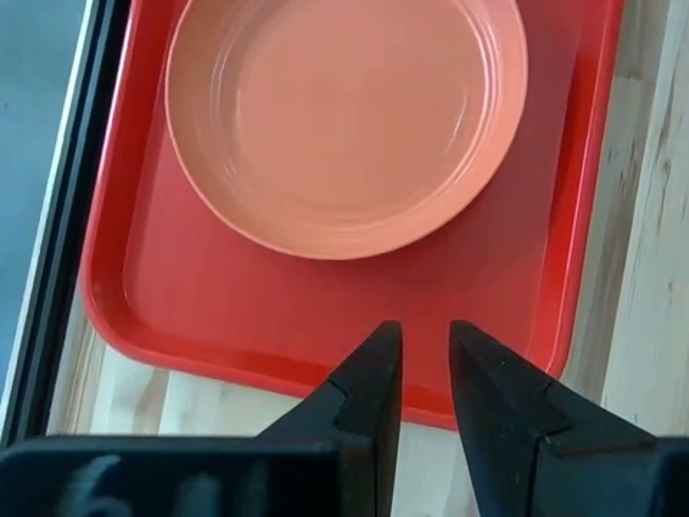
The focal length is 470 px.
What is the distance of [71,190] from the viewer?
379 mm

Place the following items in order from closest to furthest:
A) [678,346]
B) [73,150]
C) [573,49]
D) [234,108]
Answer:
[678,346] < [573,49] < [234,108] < [73,150]

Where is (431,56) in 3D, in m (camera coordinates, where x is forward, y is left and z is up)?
(0.331, -0.063, 0.145)

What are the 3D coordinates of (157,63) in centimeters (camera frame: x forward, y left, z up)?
(38.6, 14.8, 15.5)

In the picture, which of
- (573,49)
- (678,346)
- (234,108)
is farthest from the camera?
(234,108)

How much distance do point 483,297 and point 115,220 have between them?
0.285 m

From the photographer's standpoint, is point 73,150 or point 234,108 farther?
point 73,150

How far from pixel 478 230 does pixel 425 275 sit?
0.160ft

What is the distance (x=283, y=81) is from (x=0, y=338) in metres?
1.494

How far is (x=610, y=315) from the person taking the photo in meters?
0.299

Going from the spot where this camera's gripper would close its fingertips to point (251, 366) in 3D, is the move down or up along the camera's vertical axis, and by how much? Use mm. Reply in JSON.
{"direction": "down", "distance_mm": 57}

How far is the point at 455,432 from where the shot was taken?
317mm

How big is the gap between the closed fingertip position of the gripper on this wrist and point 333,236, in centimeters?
21.8

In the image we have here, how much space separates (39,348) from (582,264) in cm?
40.1

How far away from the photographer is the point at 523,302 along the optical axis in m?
0.310

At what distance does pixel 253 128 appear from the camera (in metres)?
0.358

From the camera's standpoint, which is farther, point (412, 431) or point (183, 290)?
point (183, 290)

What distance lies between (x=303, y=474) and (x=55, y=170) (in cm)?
44.5

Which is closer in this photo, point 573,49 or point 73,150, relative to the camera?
point 573,49

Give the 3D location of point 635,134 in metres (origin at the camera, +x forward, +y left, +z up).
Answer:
(0.303, -0.201, 0.086)

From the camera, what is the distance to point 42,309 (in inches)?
14.98

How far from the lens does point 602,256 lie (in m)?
0.303

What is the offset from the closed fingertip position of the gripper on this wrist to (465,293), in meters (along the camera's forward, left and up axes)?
(0.212, -0.065, -0.005)

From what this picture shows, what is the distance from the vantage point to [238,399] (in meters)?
0.354

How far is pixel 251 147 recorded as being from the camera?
0.357 metres

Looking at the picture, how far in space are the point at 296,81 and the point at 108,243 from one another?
0.190 metres

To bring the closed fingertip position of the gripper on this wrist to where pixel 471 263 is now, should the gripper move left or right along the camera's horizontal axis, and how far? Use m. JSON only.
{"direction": "right", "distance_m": 0.069}
